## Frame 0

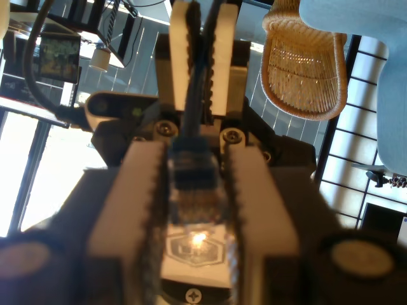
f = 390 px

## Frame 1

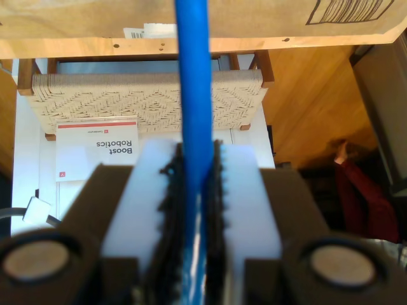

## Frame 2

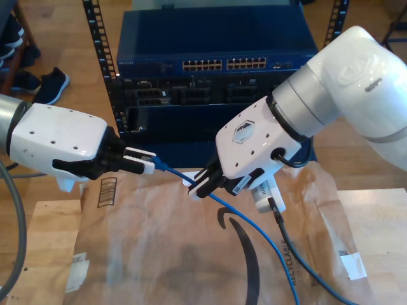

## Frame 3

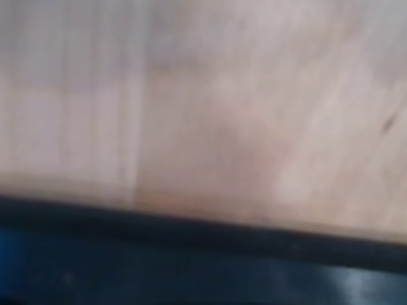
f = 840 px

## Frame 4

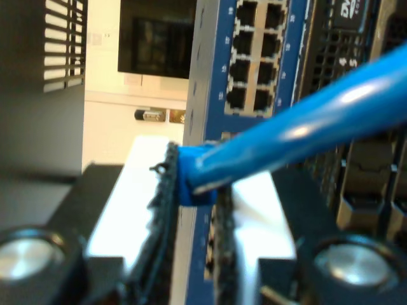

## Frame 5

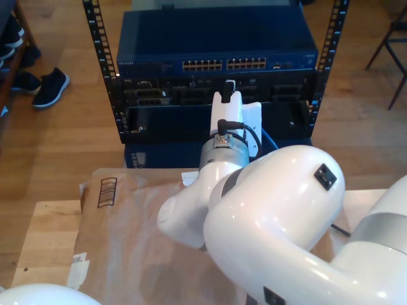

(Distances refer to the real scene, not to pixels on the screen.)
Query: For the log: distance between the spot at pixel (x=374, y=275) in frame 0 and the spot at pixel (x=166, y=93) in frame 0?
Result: about 0.118 m
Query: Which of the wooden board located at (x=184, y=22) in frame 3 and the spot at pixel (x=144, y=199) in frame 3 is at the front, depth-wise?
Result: the wooden board located at (x=184, y=22) in frame 3
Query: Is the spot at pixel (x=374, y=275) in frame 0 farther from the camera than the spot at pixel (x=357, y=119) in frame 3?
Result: nope
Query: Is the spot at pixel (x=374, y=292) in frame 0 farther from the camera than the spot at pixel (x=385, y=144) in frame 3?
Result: nope
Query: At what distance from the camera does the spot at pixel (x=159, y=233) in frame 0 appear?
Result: about 0.088 m
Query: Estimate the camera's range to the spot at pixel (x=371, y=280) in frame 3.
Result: about 0.135 m
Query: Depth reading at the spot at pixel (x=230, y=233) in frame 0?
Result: about 0.086 m
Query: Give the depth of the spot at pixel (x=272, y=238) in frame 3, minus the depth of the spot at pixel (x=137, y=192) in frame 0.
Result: 0.046 m
